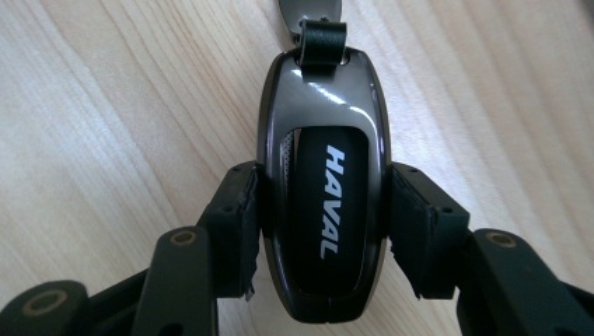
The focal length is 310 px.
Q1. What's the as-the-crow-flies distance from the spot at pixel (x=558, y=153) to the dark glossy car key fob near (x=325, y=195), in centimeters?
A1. Best guess: 10.1 cm.

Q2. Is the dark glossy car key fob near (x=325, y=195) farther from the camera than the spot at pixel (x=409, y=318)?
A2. no

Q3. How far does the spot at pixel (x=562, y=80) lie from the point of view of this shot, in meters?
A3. 0.114 m.

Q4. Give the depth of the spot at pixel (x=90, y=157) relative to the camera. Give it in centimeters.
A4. I'd say 11.7 cm.

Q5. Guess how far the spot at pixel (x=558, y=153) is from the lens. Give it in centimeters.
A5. It's 11.7 cm away.

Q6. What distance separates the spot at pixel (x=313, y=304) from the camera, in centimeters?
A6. Approximately 8.7 cm.

